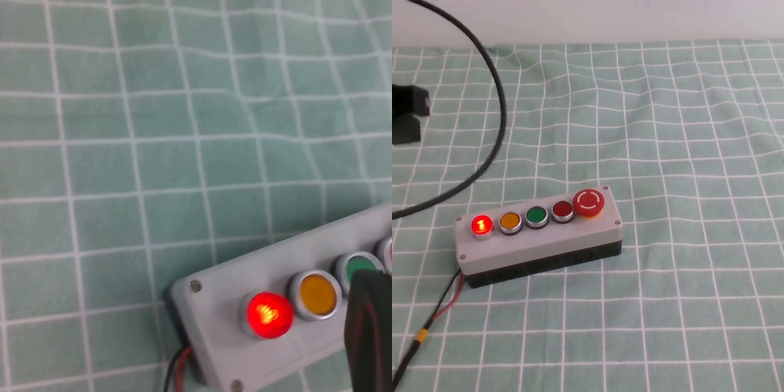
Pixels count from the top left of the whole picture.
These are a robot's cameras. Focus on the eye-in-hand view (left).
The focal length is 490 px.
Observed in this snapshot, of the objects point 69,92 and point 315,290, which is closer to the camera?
point 315,290

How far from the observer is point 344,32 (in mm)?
443

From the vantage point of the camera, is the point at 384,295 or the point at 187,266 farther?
the point at 187,266

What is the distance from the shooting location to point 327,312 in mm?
275

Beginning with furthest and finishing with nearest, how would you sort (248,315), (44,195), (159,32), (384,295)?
(159,32)
(44,195)
(248,315)
(384,295)

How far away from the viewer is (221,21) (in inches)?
16.22

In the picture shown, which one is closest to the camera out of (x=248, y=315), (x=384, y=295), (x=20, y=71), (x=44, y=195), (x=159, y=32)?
(x=384, y=295)

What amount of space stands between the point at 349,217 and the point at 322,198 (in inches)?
2.66

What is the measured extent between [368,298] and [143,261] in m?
0.245

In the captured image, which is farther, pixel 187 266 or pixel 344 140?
pixel 344 140

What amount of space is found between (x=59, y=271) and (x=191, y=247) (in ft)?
0.293

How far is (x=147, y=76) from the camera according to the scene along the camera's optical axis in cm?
37.5

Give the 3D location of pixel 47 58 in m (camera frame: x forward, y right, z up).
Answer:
(0.361, -0.107, 0.099)

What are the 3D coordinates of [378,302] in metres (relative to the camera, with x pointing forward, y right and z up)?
(0.097, 0.036, -0.021)

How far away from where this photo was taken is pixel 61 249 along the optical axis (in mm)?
323

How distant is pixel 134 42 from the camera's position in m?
0.383

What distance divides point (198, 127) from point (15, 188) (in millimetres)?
136

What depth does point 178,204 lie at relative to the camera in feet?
1.151

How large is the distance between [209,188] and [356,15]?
229mm

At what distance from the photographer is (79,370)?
30.5 cm

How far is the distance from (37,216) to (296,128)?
20.9 cm

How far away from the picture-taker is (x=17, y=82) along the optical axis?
34.9 centimetres

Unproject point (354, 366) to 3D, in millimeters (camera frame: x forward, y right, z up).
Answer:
(111, 35, -38)
